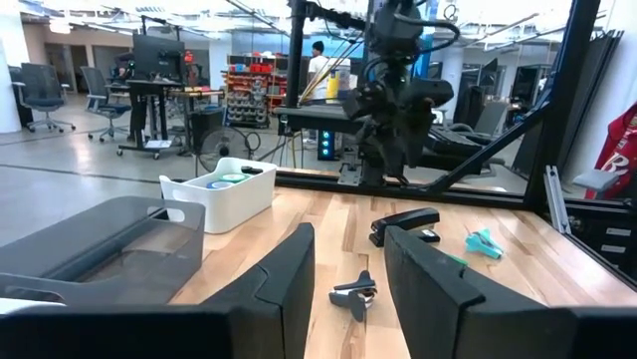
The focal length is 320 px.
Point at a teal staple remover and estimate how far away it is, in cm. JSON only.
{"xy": [481, 243], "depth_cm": 53.8}
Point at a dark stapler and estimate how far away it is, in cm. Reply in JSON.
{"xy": [414, 218], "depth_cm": 55.4}
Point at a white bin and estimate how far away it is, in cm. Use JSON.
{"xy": [233, 203], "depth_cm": 57.0}
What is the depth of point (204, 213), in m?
0.452
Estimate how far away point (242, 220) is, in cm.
60.4
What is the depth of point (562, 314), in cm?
3.7
